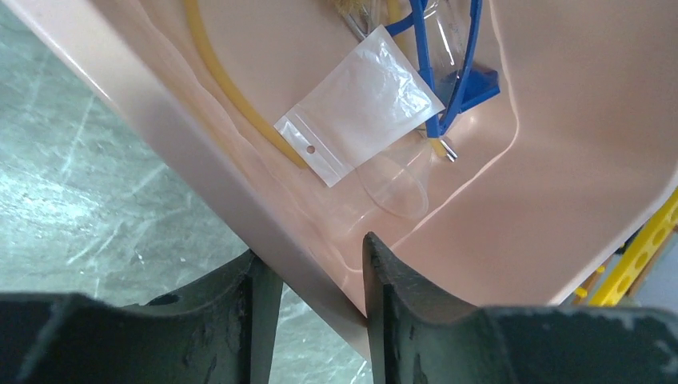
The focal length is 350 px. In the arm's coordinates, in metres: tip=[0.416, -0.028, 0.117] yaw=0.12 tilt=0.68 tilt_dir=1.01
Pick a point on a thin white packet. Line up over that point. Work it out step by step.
Thin white packet: at (372, 100)
Where the gripper would land: (269, 178)
Gap right in the image ≈ 0.060 m
Gap up in the image ≈ 0.047 m
Image right, in the arm's axes = (cos(yaw), sin(yaw)) = (cos(0.12), sin(0.12)) = (0.993, 0.120)
Image up, in the arm's axes = (-sin(yaw), cos(yaw)) = (-0.120, 0.993)
Move = gap right × image right + gap up × image up = 0.060 × (0.993, 0.120) + 0.047 × (-0.120, 0.993) = (0.054, 0.054) m
Goal = tip + move = (0.416, -0.028) + (0.054, 0.054) = (0.470, 0.026) m
Distance to move = √(0.054² + 0.054²) = 0.076 m
Lined up before moving (within 0.02 m)? 0.076 ≥ 0.02, so no
